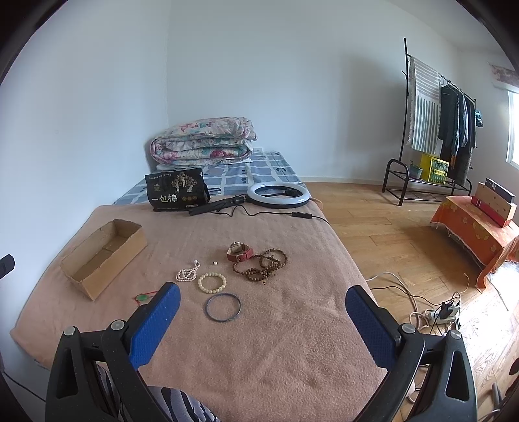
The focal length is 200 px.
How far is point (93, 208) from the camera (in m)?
0.694
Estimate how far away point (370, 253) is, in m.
0.992
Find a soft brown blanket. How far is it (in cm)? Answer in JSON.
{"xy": [259, 357], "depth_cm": 27.3}
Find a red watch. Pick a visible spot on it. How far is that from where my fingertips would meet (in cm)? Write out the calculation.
Where the fingertips would meet: pixel (262, 280), depth ≈ 12.9 cm
Red watch: pixel (239, 253), depth ≈ 50.1 cm
Ahead = object depth - fingertip depth = 50.1 - 12.9 = 37.2 cm
Right of the fingertips ≈ -5.5 cm
Down from the fingertips ≈ 3.2 cm
Distance = sqrt(ahead^2 + right^2 + down^2) = sqrt(37.2^2 + (-5.5)^2 + 3.2^2) = 37.7 cm
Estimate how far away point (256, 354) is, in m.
0.277
